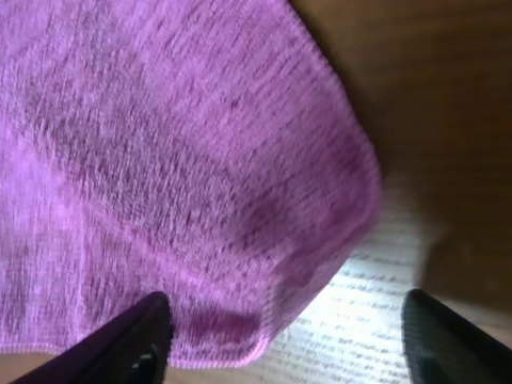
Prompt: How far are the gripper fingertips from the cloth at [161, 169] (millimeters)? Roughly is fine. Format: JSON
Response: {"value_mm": 65}

